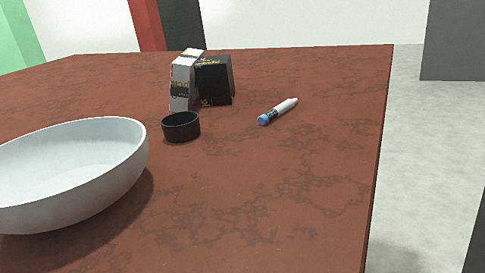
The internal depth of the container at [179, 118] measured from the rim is 18 mm.
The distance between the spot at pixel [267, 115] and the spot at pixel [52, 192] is 256 mm.
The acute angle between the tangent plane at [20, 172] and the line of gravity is 39 degrees.
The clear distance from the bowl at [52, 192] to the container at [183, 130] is 45 mm.
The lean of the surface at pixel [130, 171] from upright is 10 degrees.
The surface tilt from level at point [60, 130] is 87 degrees.
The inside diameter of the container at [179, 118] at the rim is 46 mm.
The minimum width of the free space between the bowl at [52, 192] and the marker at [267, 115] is 148 mm.
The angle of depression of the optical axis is 26 degrees.
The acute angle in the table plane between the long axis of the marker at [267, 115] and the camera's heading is 43 degrees.
